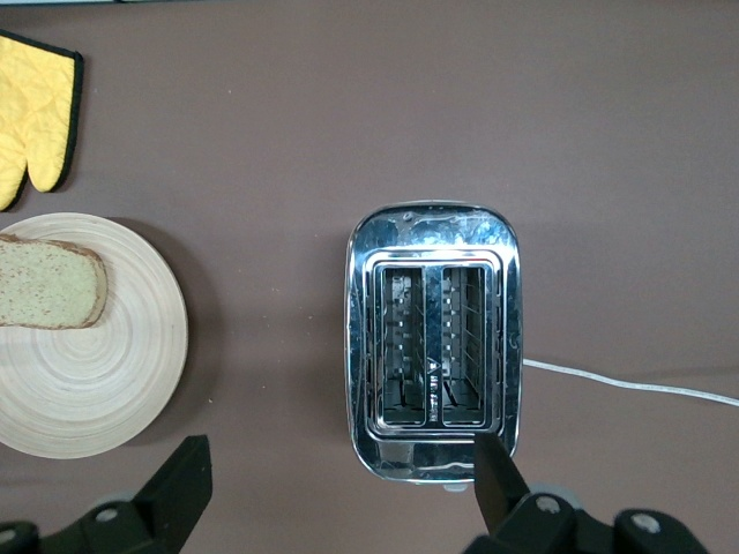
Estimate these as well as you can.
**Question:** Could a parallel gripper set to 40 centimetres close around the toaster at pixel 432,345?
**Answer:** Yes

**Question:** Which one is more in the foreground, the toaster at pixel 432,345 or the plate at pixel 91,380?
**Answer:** toaster

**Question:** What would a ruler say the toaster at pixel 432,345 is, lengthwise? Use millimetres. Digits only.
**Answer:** 246

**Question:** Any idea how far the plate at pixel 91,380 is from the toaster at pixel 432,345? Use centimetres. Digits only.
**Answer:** 46.2

